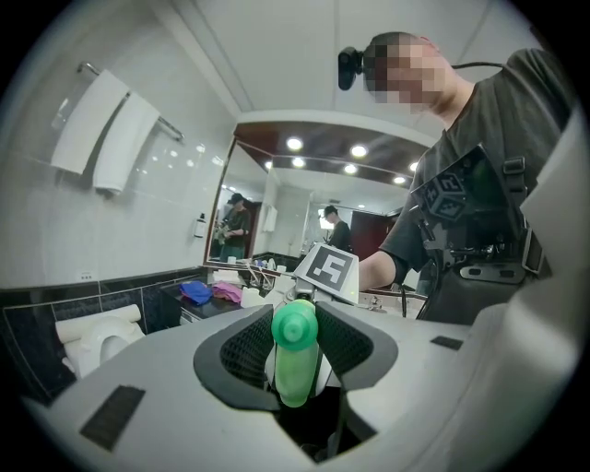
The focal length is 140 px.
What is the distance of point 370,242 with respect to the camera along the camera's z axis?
223.5 centimetres

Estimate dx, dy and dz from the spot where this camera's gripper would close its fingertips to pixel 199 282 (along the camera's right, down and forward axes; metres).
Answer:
(-0.582, 0.253, 0.633)

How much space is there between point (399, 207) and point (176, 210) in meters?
2.997

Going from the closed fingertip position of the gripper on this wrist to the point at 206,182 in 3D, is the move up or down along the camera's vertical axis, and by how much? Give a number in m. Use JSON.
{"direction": "up", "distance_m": 0.407}

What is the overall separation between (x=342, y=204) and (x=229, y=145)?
7.397 feet

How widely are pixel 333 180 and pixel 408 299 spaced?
1.820 metres

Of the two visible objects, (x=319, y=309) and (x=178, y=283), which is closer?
(x=319, y=309)

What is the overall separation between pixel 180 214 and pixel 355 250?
2.392 metres

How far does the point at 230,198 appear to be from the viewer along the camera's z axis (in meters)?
1.155

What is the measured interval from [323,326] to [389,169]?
1362mm

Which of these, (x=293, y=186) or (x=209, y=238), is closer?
(x=209, y=238)

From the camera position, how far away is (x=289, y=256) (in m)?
2.537

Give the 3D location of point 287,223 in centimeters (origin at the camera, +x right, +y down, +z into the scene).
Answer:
(-9.4, -18.0, 255.2)

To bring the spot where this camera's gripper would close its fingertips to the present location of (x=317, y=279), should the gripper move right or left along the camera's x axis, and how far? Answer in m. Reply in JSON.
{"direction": "right", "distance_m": 0.027}

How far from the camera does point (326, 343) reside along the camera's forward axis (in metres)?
0.080

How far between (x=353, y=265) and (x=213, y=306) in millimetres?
762

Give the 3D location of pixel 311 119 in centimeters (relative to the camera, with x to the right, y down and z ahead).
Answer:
(13.7, -82.9, 83.8)

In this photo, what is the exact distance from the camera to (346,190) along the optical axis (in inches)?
85.84

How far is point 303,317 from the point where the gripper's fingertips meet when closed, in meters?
0.024

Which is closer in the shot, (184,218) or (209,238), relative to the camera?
(184,218)

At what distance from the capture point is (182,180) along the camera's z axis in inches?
26.36

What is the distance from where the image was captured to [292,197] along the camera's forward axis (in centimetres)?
256.0

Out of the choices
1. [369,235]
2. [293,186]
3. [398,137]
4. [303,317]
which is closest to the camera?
[303,317]

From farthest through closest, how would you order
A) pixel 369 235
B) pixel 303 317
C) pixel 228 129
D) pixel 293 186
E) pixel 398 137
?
pixel 293 186 → pixel 369 235 → pixel 228 129 → pixel 398 137 → pixel 303 317

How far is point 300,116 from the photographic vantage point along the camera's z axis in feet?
2.783

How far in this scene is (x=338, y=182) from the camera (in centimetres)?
203.5

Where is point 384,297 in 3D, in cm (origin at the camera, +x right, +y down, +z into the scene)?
(79.3, 55.0, 99.9)
